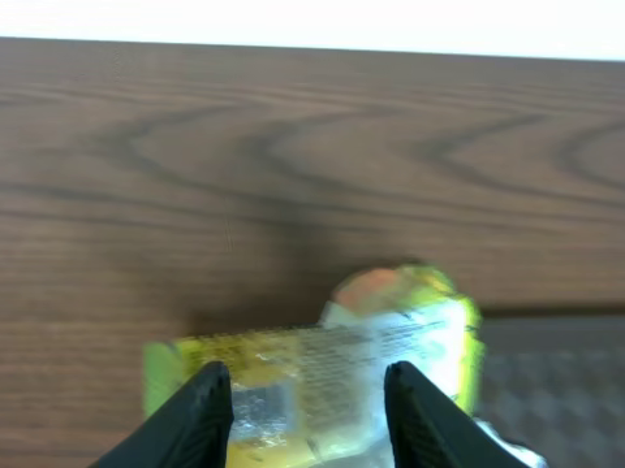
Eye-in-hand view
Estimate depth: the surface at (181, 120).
26.9 centimeters

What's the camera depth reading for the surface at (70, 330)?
19.3 centimeters

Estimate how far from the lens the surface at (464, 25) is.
29.8 centimeters

